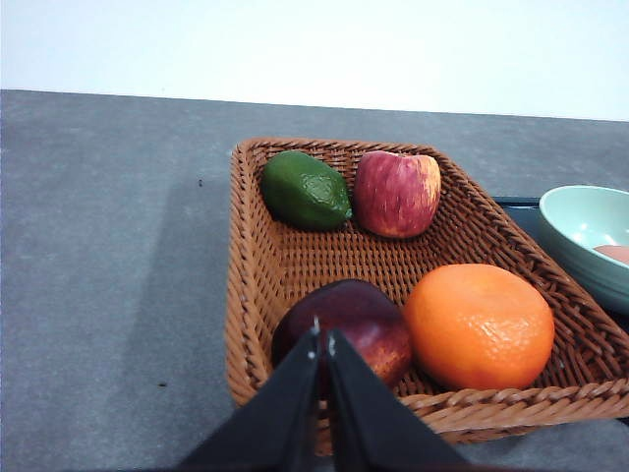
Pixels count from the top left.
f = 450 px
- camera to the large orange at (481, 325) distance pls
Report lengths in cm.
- It's 21.6 cm away.
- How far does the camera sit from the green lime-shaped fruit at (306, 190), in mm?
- 348 mm, roughly.
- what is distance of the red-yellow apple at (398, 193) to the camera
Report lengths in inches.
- It's about 13.3 in away.
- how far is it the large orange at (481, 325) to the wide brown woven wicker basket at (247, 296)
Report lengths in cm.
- ~11.4 cm
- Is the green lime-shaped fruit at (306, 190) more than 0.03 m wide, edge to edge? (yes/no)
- yes
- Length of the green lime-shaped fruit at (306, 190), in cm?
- Looks like 8.2 cm.
